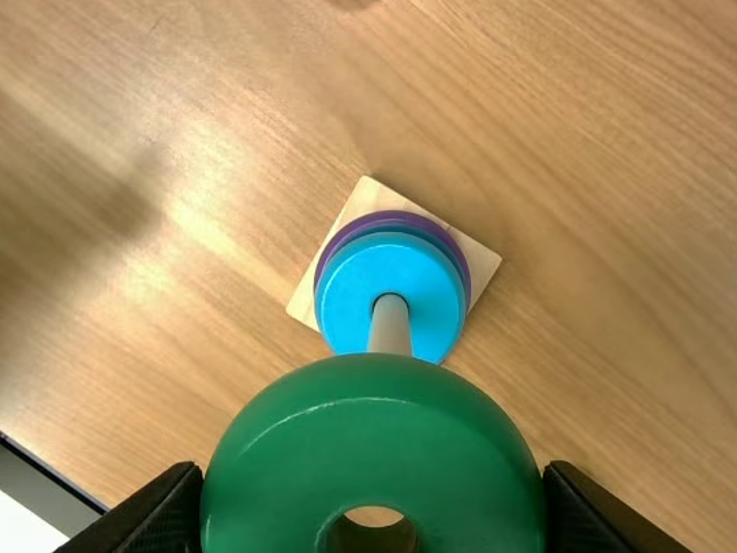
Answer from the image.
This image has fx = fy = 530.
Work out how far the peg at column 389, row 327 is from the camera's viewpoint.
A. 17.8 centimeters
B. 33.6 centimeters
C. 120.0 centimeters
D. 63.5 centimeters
A
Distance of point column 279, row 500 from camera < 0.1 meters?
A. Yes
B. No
A
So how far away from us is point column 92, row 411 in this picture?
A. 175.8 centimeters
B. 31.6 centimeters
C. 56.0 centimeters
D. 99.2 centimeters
B
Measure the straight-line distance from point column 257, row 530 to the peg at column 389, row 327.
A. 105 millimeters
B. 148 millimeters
A
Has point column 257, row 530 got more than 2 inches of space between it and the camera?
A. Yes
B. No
A
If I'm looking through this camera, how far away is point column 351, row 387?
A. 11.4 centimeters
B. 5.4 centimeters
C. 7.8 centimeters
C
